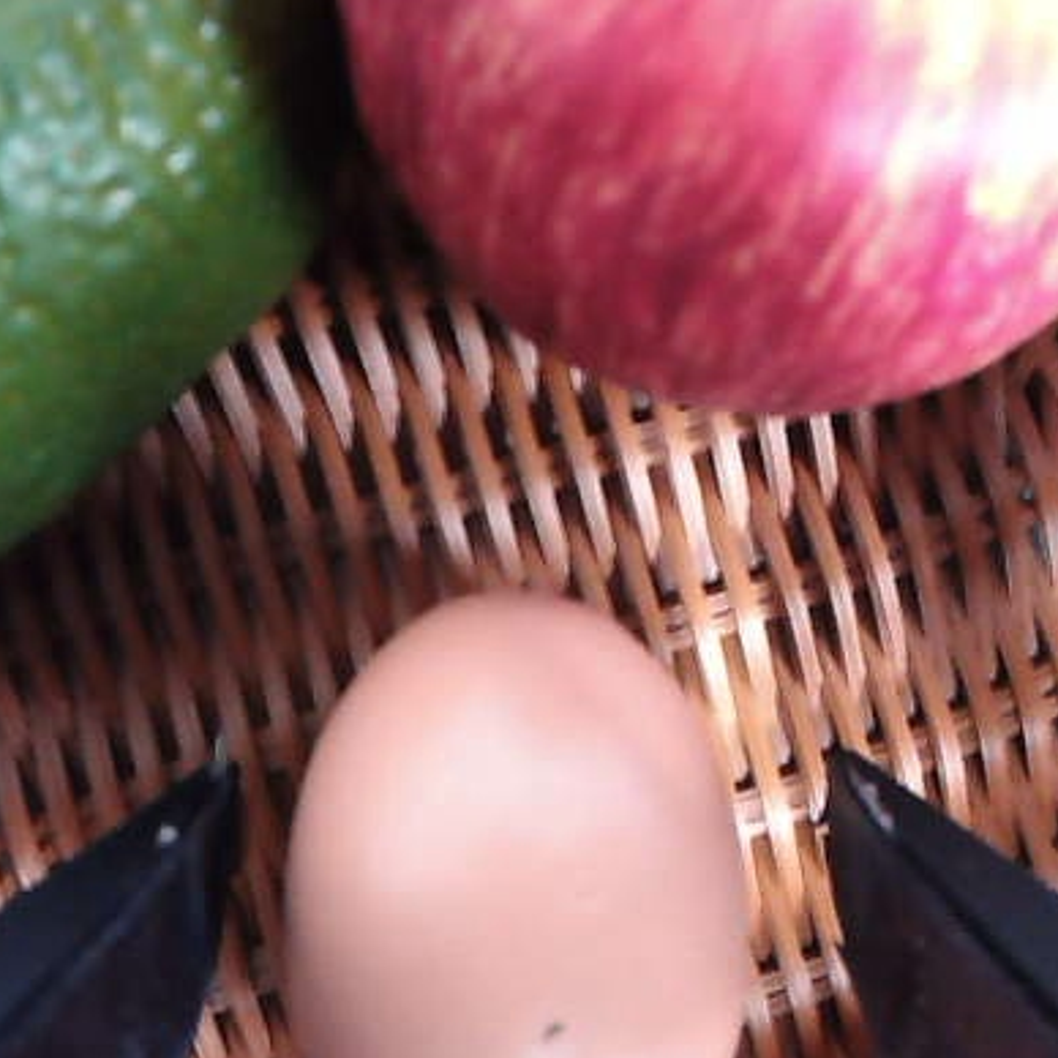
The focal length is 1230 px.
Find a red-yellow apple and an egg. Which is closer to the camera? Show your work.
Red-yellow apple: at (778, 129), depth ≈ 6.9 cm
Egg: at (519, 969), depth ≈ 10.2 cm
Comparison: 6.9 < 10.2
Closer: red-yellow apple
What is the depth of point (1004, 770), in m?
0.14
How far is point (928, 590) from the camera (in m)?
0.14
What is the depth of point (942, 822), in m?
0.11
